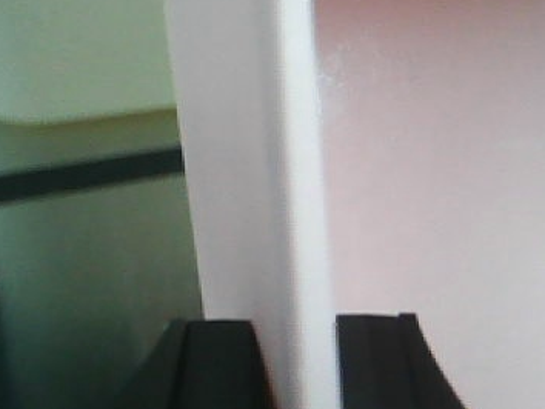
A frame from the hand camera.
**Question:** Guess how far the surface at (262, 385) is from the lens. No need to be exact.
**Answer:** 0.09 m

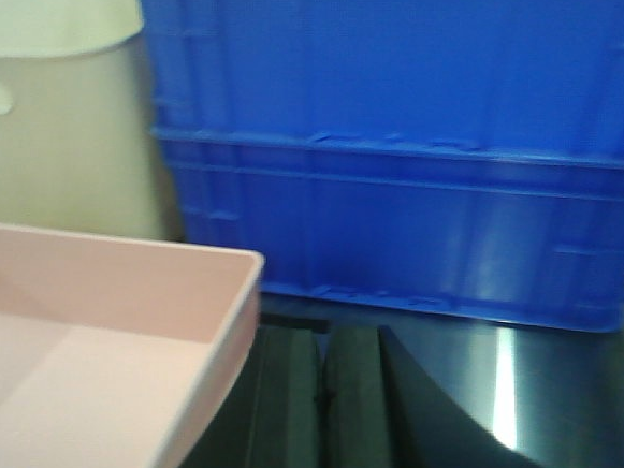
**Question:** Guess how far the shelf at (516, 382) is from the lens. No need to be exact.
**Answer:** 0.43 m

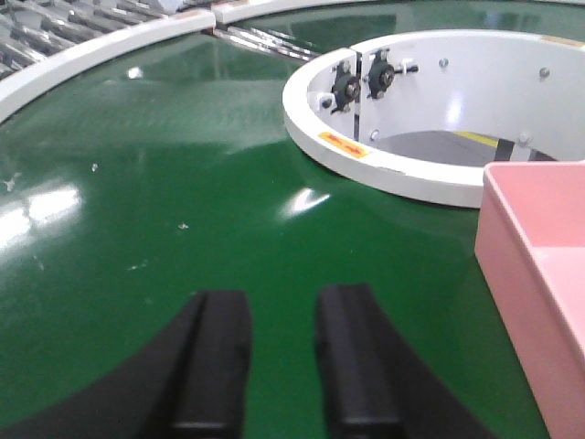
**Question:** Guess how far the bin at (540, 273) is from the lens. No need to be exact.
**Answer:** 0.31 m

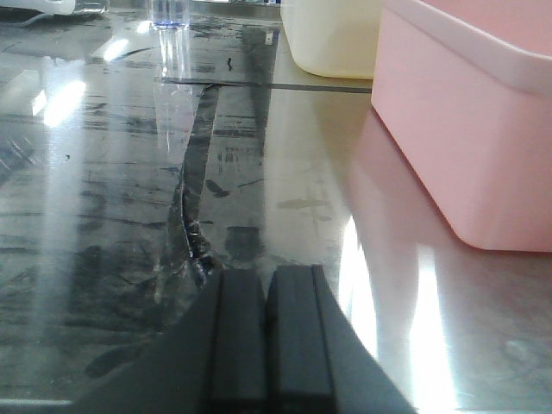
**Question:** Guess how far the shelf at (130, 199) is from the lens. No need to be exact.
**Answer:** 0.25 m

